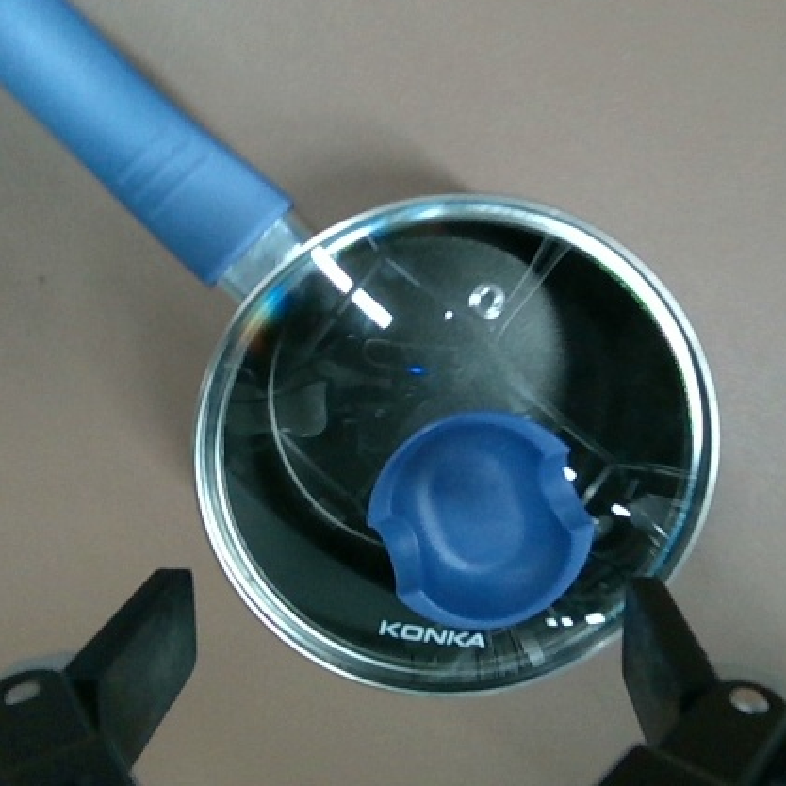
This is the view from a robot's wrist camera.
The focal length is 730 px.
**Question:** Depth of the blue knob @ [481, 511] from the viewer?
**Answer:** 0.196 metres.

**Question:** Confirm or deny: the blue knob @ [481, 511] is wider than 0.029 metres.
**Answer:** Yes.

